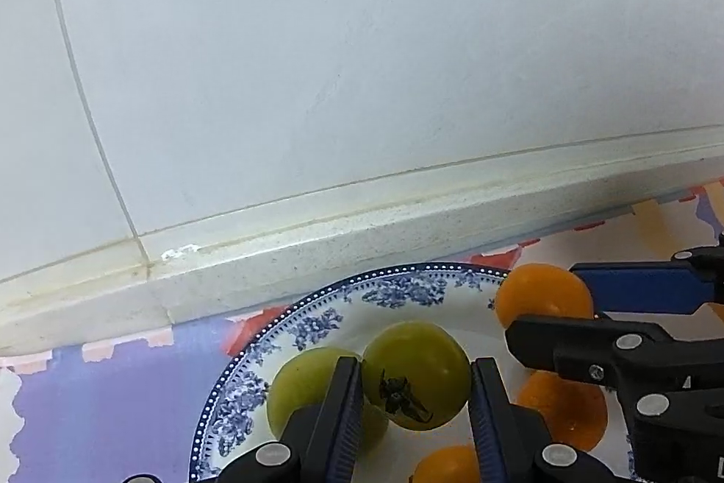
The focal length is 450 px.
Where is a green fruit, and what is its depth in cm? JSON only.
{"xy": [414, 368], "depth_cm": 10.9}
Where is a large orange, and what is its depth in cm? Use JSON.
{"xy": [573, 408], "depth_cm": 16.2}
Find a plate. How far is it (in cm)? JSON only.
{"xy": [410, 295], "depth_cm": 24.4}
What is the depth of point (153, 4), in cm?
14.2
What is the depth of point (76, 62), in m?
0.14
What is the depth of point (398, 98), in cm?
21.2
